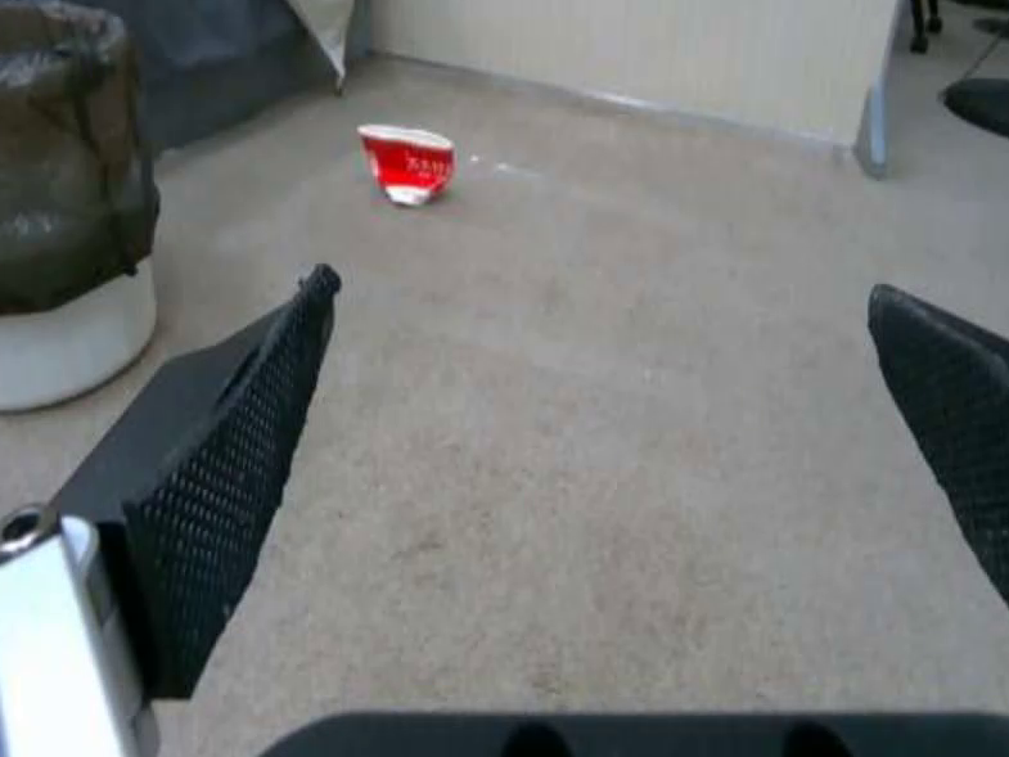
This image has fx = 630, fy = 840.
Q: How long is the red cup in reality? Report lengths in inches.
A: 5.7 inches
Q: Can you tell how far the trash can is from the camera? Report lengths in inches.
A: 21.6 inches
Q: Tell me the distance from the viewpoint to the red cup. Report lengths in inches.
A: 39.4 inches
